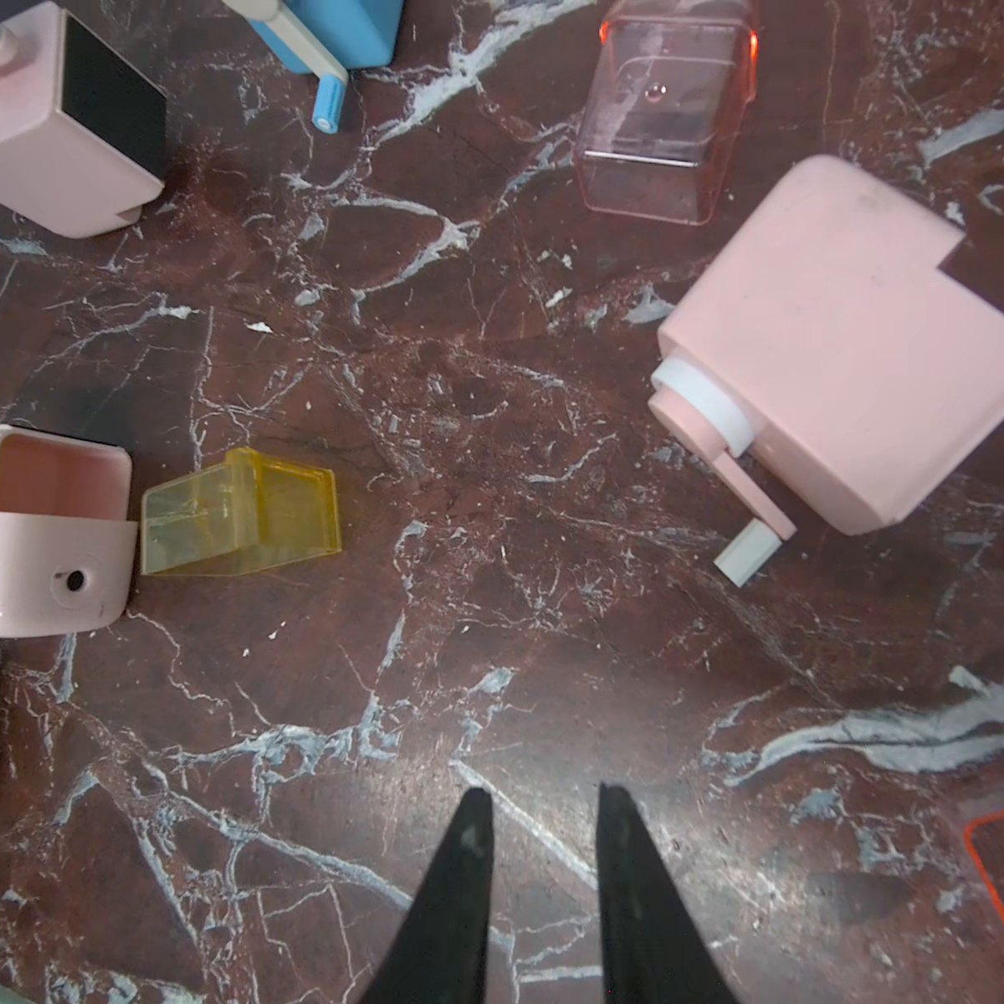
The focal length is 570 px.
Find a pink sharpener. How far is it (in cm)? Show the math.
Pixel: (842, 364)
Opposite edges: (709, 268), (931, 490)
Span in pixels = √((931 − 709)² + (490 − 268)²) = 314 px
Actual span ≈ 7.5 cm
Distance from the camera = focal length × actual span ÷ span in pixels = 570 × 7.5 ÷ 314 = 13.6 cm
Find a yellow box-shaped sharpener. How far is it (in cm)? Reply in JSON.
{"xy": [245, 517], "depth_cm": 19.4}
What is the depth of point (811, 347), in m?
0.141
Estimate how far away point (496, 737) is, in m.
0.208
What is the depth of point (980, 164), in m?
0.185
